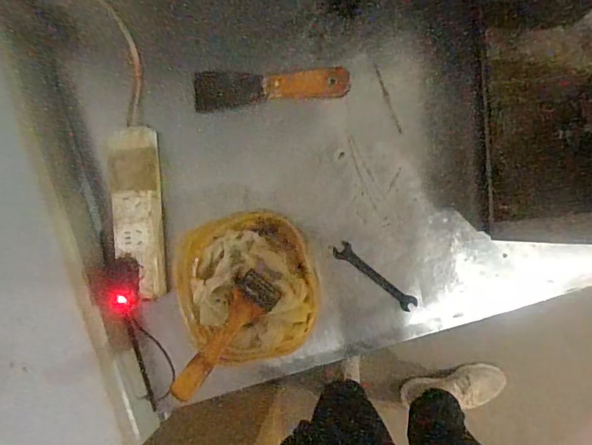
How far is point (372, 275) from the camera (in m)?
0.566
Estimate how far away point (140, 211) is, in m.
0.549
